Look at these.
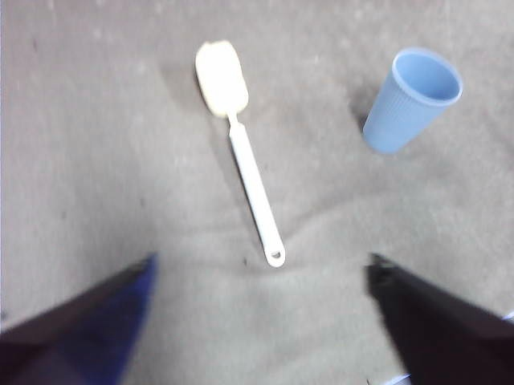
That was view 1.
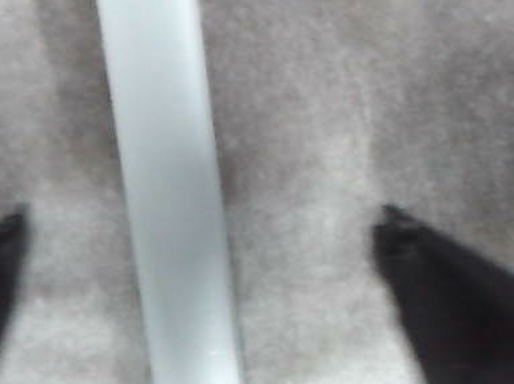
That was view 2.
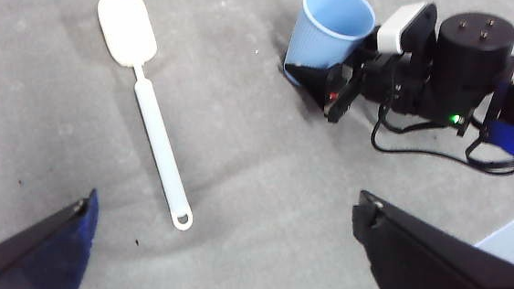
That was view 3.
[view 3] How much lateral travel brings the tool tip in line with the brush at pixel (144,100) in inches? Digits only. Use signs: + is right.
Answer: -3.5
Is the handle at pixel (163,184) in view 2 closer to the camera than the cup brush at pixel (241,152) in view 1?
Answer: Yes
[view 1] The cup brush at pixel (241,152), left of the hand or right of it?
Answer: left
